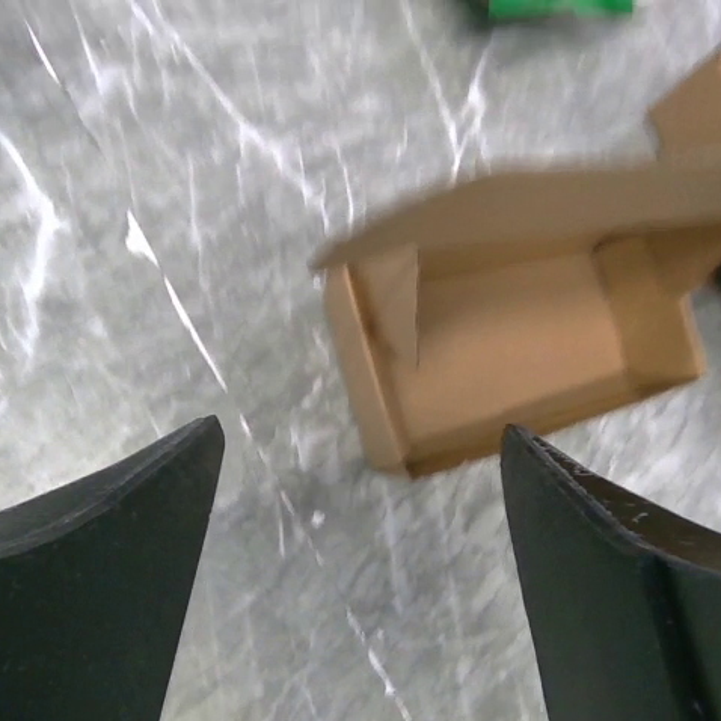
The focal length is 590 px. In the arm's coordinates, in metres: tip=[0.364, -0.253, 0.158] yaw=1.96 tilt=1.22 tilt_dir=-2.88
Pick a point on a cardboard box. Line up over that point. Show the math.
Cardboard box: pixel (521, 297)
Going straight down, the gripper lands at: (275, 493)
Gap right in the image ≈ 0.135 m
Gap up in the image ≈ 0.118 m
Image right, in the arm's axes = (cos(yaw), sin(yaw)) = (cos(1.96), sin(1.96)) = (-0.379, 0.925)
Image up, in the arm's axes = (-sin(yaw), cos(yaw)) = (-0.925, -0.379)
Move = gap right × image right + gap up × image up = 0.135 × (-0.379, 0.925) + 0.118 × (-0.925, -0.379) = (-0.160, 0.080) m
Goal = tip + move = (0.364, -0.253) + (-0.160, 0.080) = (0.204, -0.173) m
Length of the move = √((-0.160)² + 0.080²) = 0.179 m
Lined up to begin with (within 0.02 m)? 0.179 ≥ 0.02, so no
